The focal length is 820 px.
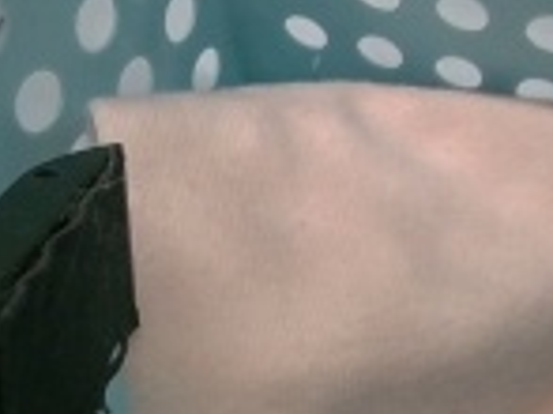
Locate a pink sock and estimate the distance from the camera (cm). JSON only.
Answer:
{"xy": [378, 314], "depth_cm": 11.5}

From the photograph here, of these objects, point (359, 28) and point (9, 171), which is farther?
point (359, 28)

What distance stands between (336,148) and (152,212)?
31 millimetres

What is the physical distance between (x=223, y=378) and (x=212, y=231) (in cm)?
2.0

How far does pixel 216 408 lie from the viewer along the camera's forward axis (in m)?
0.109

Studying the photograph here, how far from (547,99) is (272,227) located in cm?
5.3

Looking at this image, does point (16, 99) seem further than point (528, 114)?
No

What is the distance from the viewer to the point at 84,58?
0.121m

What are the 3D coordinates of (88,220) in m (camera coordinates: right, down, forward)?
(-0.018, 0.001, 0.082)

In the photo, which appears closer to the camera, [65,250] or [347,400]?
[65,250]

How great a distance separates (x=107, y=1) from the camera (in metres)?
0.122

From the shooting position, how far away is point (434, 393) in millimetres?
116

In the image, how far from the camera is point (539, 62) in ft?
0.423

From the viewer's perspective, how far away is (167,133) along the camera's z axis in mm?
118

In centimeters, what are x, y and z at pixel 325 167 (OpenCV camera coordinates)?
(0.8, -0.6, 12.4)

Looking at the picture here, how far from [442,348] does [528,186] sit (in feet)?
0.104

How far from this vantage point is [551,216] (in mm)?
127

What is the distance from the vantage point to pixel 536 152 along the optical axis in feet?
0.428
